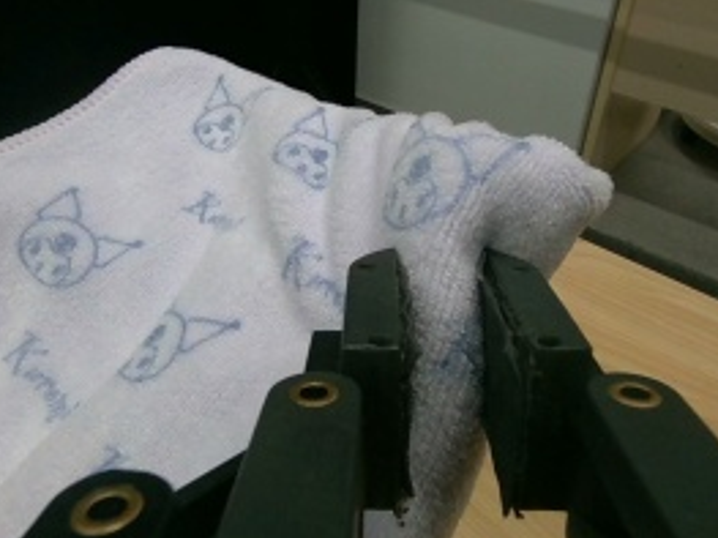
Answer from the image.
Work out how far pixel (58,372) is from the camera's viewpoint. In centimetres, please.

12.9 centimetres

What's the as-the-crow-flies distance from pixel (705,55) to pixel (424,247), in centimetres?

136.6 centimetres

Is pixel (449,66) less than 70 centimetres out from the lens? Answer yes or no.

no

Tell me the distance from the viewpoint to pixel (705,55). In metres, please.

1.181 metres

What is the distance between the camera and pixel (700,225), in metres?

1.460 metres

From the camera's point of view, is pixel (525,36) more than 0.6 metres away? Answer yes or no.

yes

